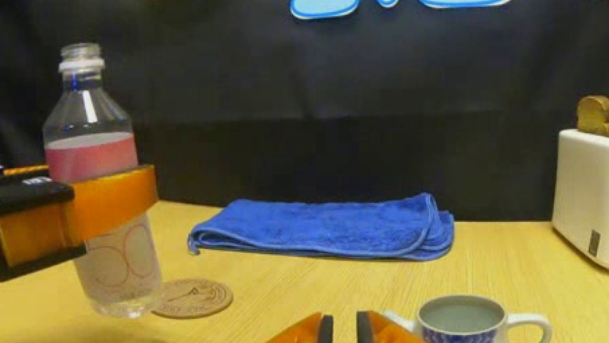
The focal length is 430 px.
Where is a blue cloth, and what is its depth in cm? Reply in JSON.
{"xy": [358, 230], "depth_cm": 55.0}
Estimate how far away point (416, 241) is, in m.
0.509
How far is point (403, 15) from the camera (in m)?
0.636
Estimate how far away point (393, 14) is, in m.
0.640
